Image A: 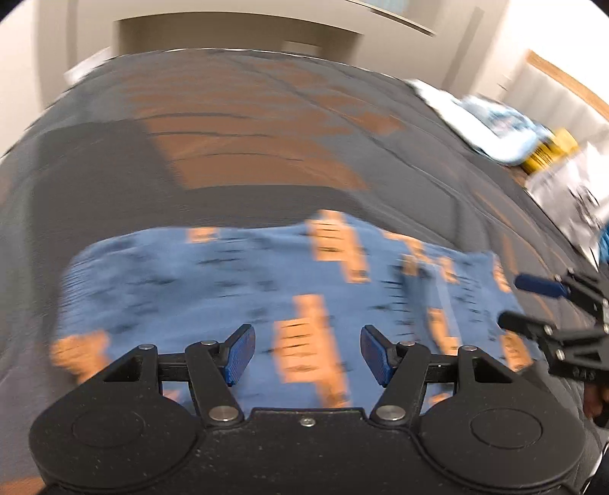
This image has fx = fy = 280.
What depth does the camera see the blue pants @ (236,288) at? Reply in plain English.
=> I'd estimate 231mm.
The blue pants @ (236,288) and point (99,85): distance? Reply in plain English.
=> 727mm or so.
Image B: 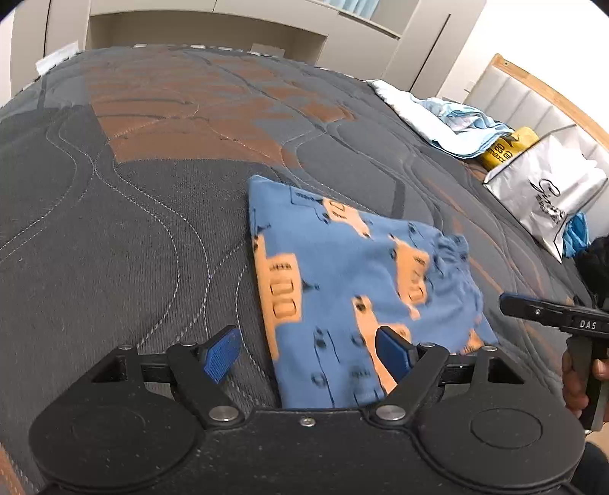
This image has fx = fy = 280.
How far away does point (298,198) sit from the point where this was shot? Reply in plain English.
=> About 257mm from the camera.
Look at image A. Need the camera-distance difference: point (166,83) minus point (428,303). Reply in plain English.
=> Roughly 257mm.
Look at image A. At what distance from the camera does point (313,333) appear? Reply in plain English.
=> Somewhere near 227mm.
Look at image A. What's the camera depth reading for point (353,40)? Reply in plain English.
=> Around 1310mm.
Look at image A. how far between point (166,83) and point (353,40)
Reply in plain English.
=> Roughly 1377mm.
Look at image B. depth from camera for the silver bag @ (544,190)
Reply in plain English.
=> It's about 521mm away.
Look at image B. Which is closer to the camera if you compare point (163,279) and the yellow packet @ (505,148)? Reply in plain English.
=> Point (163,279) is nearer the lens.
